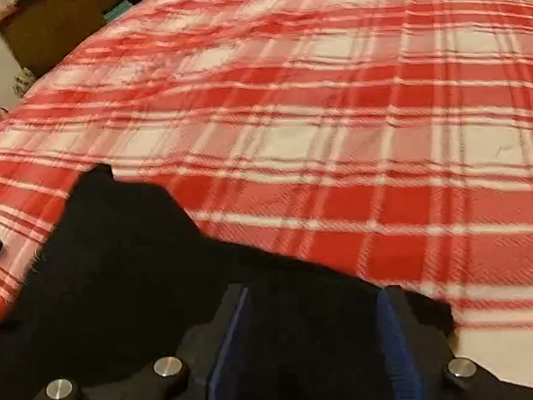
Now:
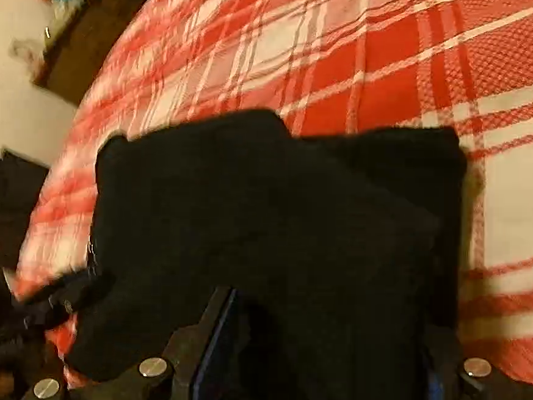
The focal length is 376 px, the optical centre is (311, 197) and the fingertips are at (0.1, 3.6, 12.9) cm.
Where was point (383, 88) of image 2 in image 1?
[394, 246]
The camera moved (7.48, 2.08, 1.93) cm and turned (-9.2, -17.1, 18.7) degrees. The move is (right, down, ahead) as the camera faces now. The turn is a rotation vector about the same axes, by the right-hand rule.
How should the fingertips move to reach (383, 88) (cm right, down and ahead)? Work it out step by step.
In image 1: (394, 246)
Lens distortion: small
With the camera's turn undone = (394, 246) rotated by (9.2, 17.1, -18.7) degrees = (525, 136)
Shift in x = 525 − 383 = 142 px
Pixels from centre = 525 − 311 = 214 px
Depth = (focal length × move right − pixels from centre × move ahead) / shift = (376 × 7.48 − 214 × 1.93) / 142 = (2812.48 − 413.02) / 142 = 2399.46 / 142 = 16.9 cm
Right of the camera ≈ 3.4 cm
Down from the camera ≈ -5.1 cm
From the fingertips = (right, down, depth) − fingertips = (3.4, -5.1, 16.9) − (0.1, 3.6, 12.9) = (3.3, -8.7, 4.0) cm
Between the fingers? no
